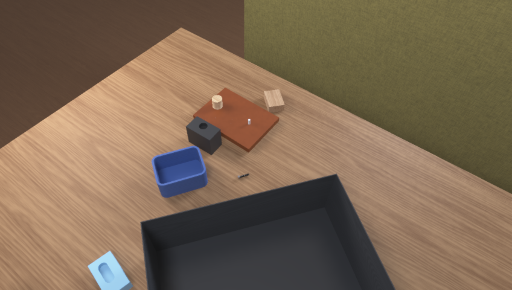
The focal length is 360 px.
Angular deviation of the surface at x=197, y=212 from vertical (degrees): 0
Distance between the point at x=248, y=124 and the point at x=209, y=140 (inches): 4.7
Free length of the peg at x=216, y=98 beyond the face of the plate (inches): 1.0
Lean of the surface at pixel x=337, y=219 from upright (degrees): 0
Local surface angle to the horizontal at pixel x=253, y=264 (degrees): 0
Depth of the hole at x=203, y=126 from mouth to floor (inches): 0.4
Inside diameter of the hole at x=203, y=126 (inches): 0.7
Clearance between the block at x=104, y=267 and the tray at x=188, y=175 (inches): 5.5
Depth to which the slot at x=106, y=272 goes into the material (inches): 0.4
